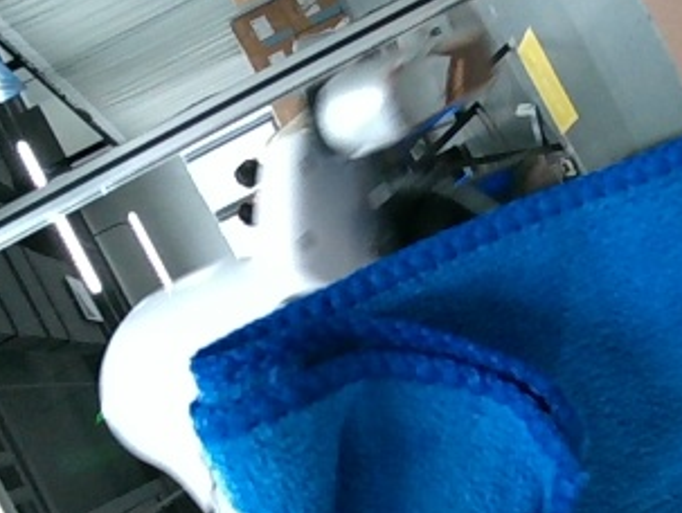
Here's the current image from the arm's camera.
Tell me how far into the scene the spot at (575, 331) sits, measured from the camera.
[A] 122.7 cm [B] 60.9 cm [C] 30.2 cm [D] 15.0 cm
[D]
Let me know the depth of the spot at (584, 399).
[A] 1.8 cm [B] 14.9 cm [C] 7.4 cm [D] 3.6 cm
[B]
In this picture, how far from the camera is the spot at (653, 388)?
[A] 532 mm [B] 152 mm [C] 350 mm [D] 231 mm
[B]
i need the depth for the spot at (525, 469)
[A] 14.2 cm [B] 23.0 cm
[A]
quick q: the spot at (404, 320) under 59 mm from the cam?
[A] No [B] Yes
[A]
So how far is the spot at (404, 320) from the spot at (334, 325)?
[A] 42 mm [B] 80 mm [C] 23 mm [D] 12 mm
[D]
